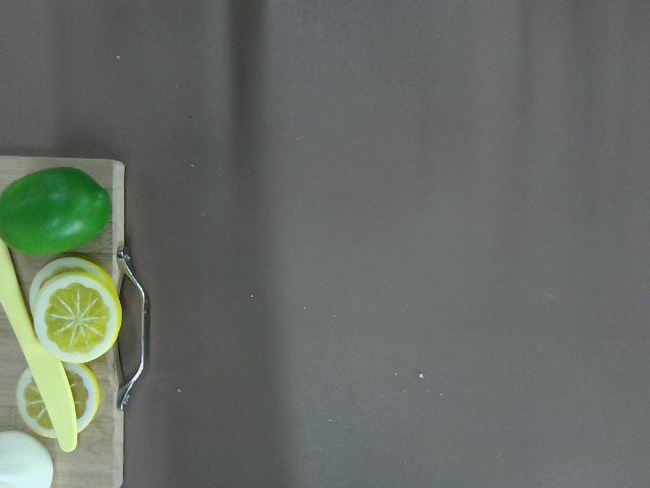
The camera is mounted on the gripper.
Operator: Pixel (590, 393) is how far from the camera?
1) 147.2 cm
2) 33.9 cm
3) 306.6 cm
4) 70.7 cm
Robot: 2) 33.9 cm
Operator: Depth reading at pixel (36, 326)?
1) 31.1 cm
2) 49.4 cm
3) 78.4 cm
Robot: 1) 31.1 cm
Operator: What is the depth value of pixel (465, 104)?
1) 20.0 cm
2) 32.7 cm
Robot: 2) 32.7 cm
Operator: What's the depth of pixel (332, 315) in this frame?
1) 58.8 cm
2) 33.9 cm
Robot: 2) 33.9 cm
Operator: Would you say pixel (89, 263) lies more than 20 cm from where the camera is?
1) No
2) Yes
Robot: 2) Yes
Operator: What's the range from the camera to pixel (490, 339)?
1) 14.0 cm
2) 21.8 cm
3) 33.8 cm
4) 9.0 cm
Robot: 3) 33.8 cm
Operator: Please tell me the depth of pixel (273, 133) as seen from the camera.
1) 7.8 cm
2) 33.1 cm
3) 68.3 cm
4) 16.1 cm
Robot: 2) 33.1 cm
